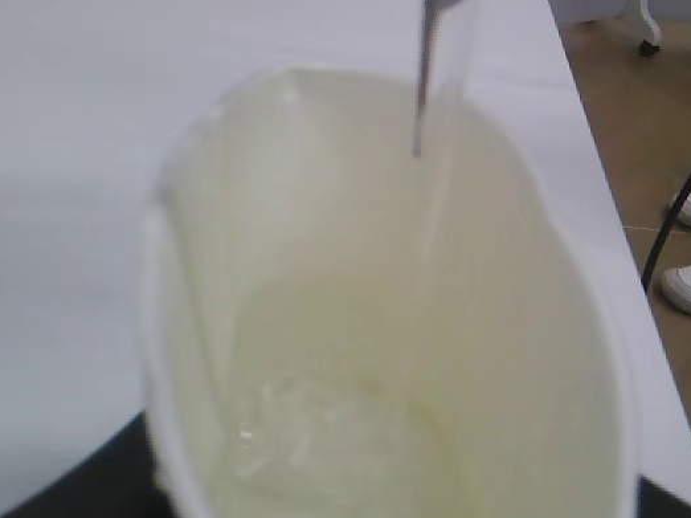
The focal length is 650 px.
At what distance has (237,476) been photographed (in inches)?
6.99

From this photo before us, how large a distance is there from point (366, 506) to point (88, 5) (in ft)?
1.10

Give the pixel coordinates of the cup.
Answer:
(535, 374)

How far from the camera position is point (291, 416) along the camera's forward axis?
192 mm

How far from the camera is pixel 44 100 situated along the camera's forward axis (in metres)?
0.32

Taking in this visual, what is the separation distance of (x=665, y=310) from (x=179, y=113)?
107.1 centimetres

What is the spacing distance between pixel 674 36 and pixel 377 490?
202.9cm

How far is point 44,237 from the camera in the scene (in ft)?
0.85

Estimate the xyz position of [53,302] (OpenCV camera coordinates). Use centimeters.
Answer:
(-10.6, 1.6, 23.7)

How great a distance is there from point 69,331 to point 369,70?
210 millimetres

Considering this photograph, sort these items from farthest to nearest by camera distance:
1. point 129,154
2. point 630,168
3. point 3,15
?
point 630,168
point 3,15
point 129,154

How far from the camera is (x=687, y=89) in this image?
167.5 cm

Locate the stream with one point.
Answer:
(422,94)

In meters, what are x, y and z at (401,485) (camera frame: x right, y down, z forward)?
(0.015, 0.062, 0.183)

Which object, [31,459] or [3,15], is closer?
[31,459]

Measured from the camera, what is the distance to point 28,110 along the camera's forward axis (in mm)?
310

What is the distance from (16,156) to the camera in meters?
0.29

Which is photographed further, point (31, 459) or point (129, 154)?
point (129, 154)

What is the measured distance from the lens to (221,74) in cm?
34.6
